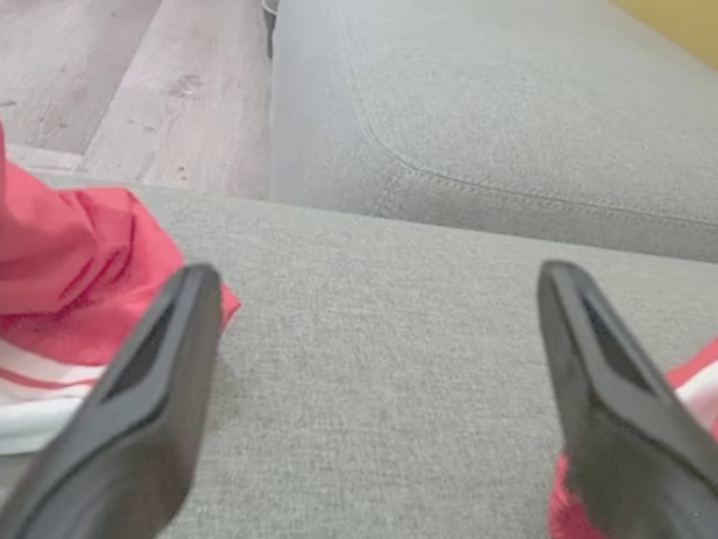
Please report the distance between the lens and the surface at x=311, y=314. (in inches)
~11.6 in
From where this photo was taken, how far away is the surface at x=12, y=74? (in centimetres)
~135.6 cm
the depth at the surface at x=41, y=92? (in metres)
~1.325 m
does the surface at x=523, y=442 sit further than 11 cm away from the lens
yes
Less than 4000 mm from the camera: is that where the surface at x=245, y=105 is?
yes
